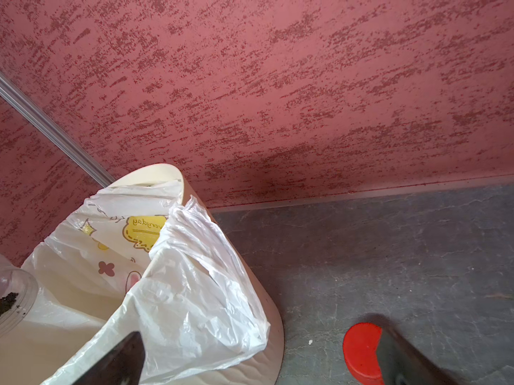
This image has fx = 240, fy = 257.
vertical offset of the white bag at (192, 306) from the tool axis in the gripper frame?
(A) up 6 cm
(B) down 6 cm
B
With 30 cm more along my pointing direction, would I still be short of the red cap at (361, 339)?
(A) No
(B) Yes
A
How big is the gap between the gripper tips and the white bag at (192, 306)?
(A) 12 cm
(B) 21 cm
A
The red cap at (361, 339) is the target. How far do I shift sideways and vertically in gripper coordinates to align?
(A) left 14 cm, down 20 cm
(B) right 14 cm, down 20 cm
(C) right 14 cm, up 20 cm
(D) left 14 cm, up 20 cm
B
